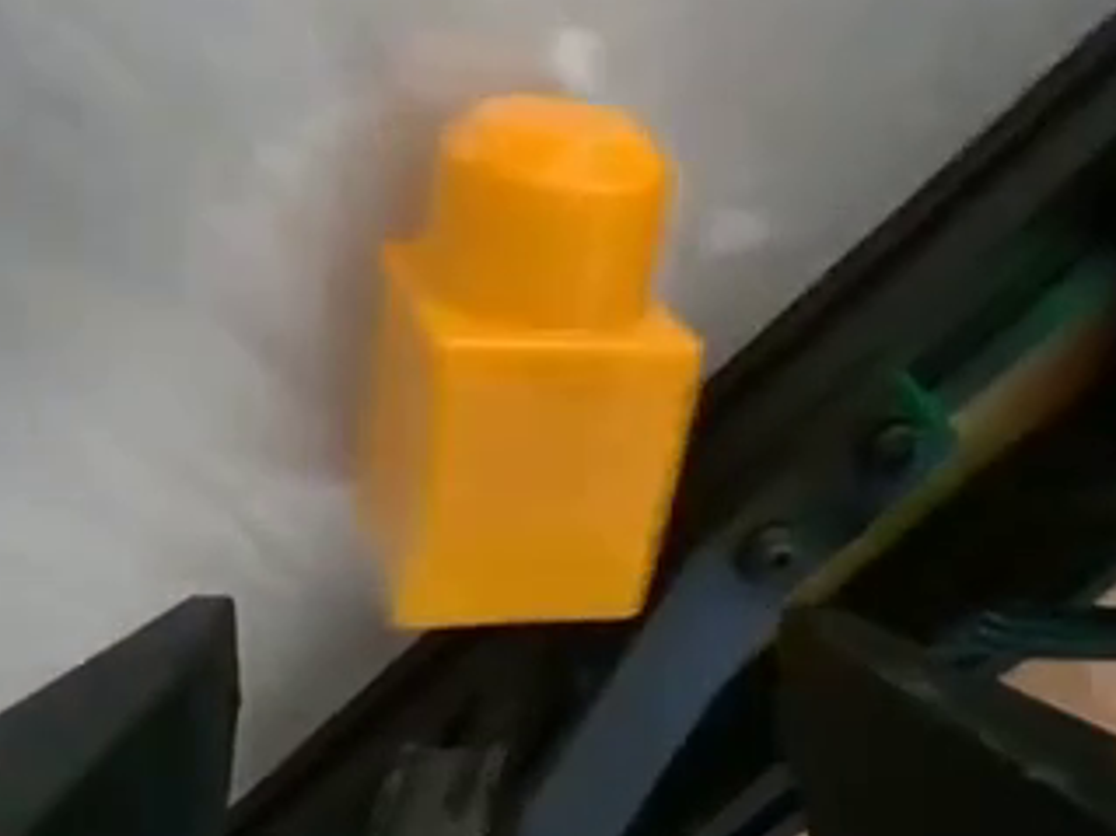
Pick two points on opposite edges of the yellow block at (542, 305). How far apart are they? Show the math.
Actual span: about 6.3 cm
Opposite edges: (511, 620), (563, 102)
Span in pixels = sqrt((563 - 511)^2 + (620 - 102)^2) = 521 px
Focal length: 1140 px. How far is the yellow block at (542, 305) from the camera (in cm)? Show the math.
Depth = focal length * actual span / span in pixels = 1140 * 6.3 / 521 = 13.8 cm
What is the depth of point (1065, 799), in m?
0.067
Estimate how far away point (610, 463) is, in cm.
13.8
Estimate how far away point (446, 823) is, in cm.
15.1
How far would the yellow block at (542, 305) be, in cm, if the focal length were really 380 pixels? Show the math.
Depth = focal length * actual span / span in pixels = 380 * 6.3 / 521 = 4.6 cm
